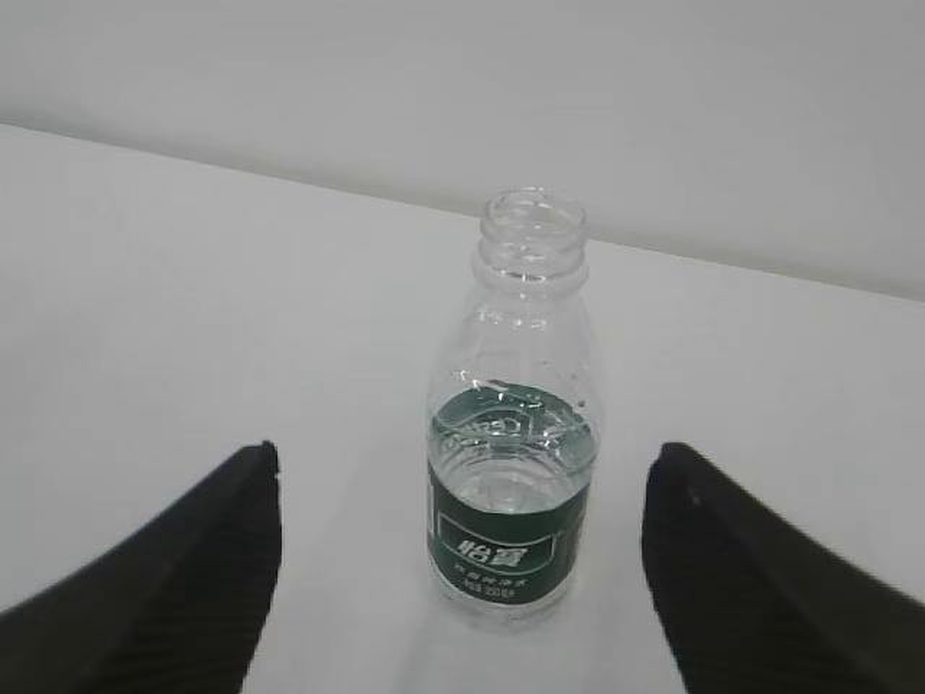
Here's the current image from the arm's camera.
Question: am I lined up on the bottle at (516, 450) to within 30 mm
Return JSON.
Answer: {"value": false}

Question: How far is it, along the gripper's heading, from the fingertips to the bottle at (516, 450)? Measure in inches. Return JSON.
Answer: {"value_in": 3.5}

